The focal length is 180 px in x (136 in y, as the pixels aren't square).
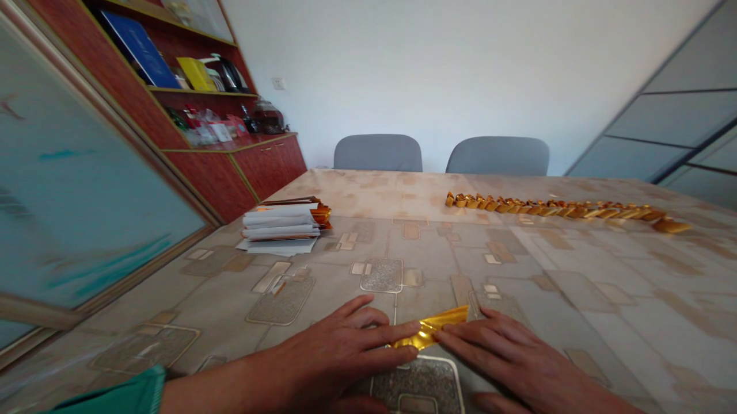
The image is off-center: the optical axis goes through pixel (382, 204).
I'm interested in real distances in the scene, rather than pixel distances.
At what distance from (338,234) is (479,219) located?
13.69 inches

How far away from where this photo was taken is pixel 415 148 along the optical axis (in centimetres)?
83.8

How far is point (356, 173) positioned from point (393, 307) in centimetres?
62.3

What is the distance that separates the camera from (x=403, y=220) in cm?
44.6

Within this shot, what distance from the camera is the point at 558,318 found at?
0.792 feet

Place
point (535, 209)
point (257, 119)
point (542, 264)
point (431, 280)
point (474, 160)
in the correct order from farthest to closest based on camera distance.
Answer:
point (257, 119)
point (474, 160)
point (535, 209)
point (542, 264)
point (431, 280)

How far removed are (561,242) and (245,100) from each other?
2.144 m

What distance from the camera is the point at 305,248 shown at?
0.352 meters

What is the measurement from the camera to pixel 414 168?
2.818 feet

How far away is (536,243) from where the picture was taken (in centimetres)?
37.5

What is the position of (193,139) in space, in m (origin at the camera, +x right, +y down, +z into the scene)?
(-1.073, -0.490, 1.029)

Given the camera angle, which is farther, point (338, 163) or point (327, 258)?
point (338, 163)

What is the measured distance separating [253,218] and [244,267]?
11.3 cm

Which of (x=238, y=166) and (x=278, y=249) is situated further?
(x=238, y=166)

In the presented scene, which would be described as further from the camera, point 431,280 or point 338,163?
point 338,163

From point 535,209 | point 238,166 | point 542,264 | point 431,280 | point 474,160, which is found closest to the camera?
point 431,280

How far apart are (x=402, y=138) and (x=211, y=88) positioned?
1320mm

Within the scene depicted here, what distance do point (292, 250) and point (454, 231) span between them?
342 millimetres

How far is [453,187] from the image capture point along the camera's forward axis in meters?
0.634

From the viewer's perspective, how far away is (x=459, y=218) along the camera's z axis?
0.459 m

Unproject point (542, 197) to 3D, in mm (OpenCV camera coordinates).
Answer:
(491, -28, 555)

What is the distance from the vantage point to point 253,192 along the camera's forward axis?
1193 millimetres

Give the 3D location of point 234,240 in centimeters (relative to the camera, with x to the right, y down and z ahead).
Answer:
(-30.4, 9.7, 37.2)
